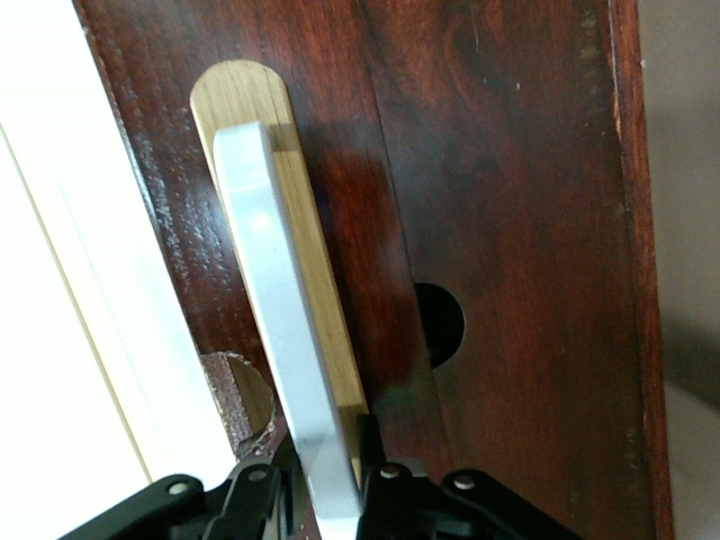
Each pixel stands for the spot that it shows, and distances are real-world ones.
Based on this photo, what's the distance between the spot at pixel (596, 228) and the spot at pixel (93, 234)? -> about 21.1 cm
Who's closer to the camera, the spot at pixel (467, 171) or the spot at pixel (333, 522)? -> the spot at pixel (333, 522)
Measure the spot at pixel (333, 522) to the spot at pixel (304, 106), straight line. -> about 14.5 cm
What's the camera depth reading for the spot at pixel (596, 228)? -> about 18.9 cm
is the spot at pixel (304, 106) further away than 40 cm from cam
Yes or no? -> no
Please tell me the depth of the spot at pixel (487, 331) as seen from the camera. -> about 19.7 cm
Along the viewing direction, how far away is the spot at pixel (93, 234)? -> about 17.5 cm
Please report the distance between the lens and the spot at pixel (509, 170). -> about 18.0 cm
